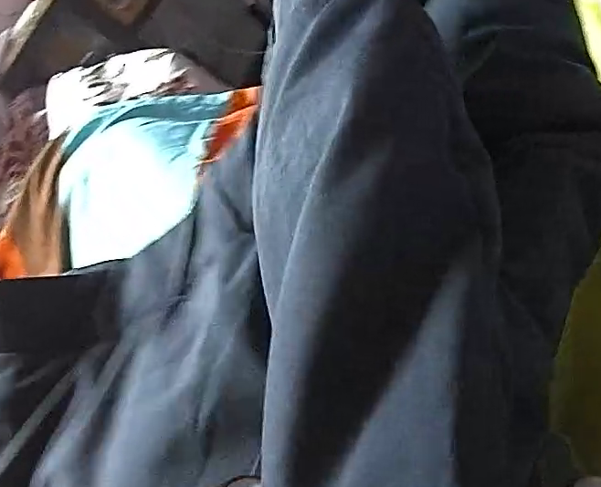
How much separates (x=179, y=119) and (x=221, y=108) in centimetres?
4.8

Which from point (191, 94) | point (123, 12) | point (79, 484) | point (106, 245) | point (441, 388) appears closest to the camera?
point (441, 388)

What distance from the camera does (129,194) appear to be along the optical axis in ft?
1.654

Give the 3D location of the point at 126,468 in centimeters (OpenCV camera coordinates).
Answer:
(-5.7, 6.9, 16.0)

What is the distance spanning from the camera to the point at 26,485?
184mm

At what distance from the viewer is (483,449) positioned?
0.070 m

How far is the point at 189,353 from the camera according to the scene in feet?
0.578

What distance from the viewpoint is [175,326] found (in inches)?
7.71

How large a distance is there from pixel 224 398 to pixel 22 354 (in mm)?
129

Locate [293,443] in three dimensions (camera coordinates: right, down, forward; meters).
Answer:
(-0.002, 0.029, 0.077)

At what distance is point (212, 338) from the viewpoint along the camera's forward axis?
6.69 inches

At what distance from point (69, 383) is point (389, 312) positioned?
17.7 cm

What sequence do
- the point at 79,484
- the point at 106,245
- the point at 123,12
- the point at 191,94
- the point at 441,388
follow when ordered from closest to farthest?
the point at 441,388
the point at 79,484
the point at 106,245
the point at 191,94
the point at 123,12

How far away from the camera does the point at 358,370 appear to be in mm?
79

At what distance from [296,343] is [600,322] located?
5.51 inches

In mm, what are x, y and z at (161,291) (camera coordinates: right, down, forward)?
(-56, 19, 218)

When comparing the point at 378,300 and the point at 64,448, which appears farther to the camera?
the point at 64,448

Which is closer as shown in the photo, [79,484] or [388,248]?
[388,248]

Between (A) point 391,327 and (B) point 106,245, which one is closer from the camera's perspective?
(A) point 391,327

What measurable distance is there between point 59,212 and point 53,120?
1.002 ft

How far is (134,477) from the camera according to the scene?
15.5 centimetres

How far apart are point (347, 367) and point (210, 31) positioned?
1448 millimetres

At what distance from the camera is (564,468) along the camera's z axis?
0.080 m
